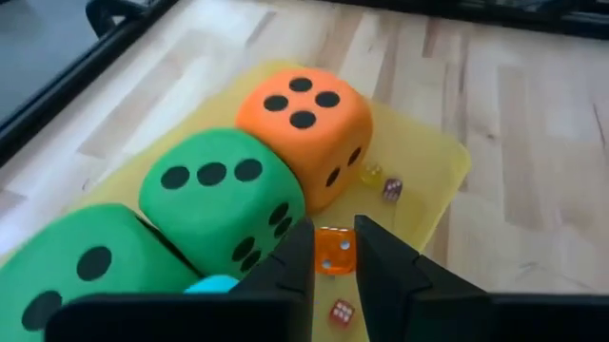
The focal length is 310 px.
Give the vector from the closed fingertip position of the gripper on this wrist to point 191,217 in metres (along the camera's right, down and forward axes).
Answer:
(-0.072, 0.004, 0.054)

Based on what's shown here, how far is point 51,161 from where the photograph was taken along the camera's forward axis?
0.290 m

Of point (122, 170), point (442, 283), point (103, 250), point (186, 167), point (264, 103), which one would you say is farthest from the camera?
point (122, 170)

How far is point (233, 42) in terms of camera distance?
393mm

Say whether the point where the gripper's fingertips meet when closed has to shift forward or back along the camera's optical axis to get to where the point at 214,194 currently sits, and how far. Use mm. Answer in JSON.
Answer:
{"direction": "forward", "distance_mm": 62}

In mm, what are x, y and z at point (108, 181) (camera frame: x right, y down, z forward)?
(-180, 8, 276)

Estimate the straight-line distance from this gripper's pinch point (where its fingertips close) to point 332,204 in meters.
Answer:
0.147

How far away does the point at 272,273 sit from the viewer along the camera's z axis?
0.066 m

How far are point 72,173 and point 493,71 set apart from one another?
45.2cm

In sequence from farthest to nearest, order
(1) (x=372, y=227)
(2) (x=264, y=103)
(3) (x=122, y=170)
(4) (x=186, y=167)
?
(3) (x=122, y=170) → (2) (x=264, y=103) → (4) (x=186, y=167) → (1) (x=372, y=227)

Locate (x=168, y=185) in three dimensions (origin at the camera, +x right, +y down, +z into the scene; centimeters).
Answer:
(-7.9, 0.7, 17.5)

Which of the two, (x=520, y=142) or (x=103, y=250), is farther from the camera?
(x=520, y=142)

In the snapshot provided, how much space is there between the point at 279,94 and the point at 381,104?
148 millimetres

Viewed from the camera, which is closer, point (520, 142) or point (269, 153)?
point (269, 153)

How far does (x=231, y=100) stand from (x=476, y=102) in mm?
260

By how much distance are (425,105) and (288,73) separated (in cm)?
16.6

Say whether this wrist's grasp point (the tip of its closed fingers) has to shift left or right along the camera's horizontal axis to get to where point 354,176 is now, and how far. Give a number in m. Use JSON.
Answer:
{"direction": "right", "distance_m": 0.030}

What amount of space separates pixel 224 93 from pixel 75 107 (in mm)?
161

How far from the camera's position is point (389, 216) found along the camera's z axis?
0.250 meters

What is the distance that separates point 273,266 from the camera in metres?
0.069

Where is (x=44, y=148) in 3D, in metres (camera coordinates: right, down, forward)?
(-0.258, -0.024, 0.298)

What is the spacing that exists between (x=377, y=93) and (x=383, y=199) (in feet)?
0.436

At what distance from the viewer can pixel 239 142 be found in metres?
0.192

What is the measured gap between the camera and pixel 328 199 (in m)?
0.239

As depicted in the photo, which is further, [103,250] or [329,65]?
[329,65]

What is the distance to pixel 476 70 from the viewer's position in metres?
0.352

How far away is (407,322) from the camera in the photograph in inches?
2.37
